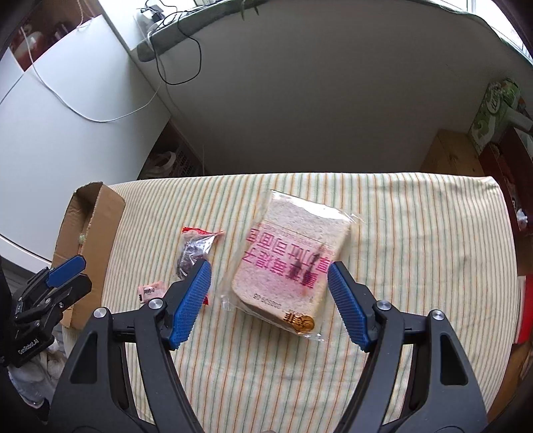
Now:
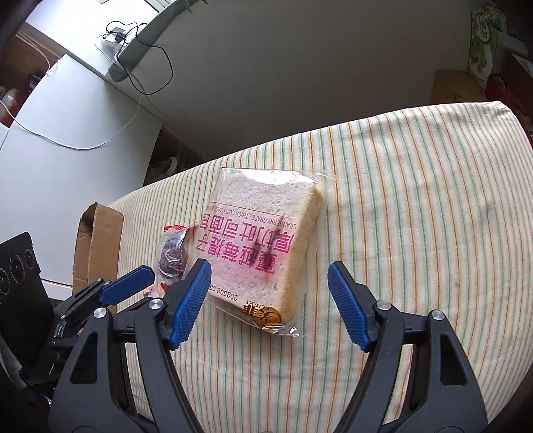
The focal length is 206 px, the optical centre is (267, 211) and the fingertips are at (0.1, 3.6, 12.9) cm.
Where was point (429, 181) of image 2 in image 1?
[427, 234]
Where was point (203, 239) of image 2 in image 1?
[250, 252]
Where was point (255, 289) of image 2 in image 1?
[291, 300]
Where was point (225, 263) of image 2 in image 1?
[264, 276]
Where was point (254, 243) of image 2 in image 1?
[300, 262]
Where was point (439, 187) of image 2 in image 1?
[433, 239]
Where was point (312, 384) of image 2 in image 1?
[320, 384]
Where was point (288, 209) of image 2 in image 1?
[328, 238]
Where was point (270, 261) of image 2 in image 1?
[311, 279]
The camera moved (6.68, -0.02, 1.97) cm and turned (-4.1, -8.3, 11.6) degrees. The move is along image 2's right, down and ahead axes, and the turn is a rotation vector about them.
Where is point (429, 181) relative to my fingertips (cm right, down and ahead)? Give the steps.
Match in image 1: (427, 234)
Lens distortion: too large to triangulate
Depth: about 13.0 cm
Right of the camera: about 13.4 cm
Down from the camera: about -2.5 cm
From the fingertips = (right, down, depth) - fingertips = (13.4, -2.5, 13.0) - (0.1, 3.6, 12.9) = (13.3, -6.1, 0.1) cm
Would closing now pinch that exact spot? no
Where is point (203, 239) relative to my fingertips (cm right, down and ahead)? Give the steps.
Match in image 1: (250, 252)
Lens distortion: small
Corrected for the turn = (250, 252) rotated by (4.1, 8.3, -11.6) degrees = (287, 237)
Disparity in x = 287 - 203 = 84 px
Pixels from centre = 287 - 267 = 20 px
Depth = (focal length * move right - pixels from centre * move ahead) / disparity = (206 * 6.68 - 20 * 1.97) / 84 = (1376.08 - 39.4) / 84 = 1336.68 / 84 = 15.9 cm
Right of the camera: about -5.2 cm
Down from the camera: about 2.3 cm
From the fingertips = (right, down, depth) - fingertips = (-5.2, 2.3, 15.9) - (0.1, 3.6, 12.9) = (-5.3, -1.3, 3.0) cm
Would closing now pinch that exact spot? no
